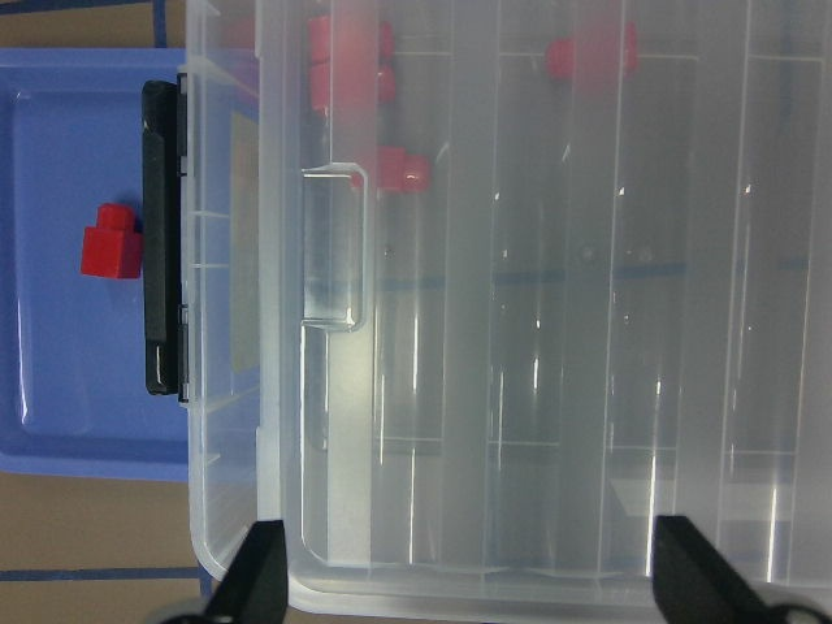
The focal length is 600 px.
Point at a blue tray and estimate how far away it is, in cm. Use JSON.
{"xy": [79, 416], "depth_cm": 49.2}
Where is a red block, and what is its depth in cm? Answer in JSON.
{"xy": [111, 254], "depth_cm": 44.8}
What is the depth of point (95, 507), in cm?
49.9
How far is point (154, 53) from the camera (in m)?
0.448
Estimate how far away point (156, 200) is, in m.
0.328
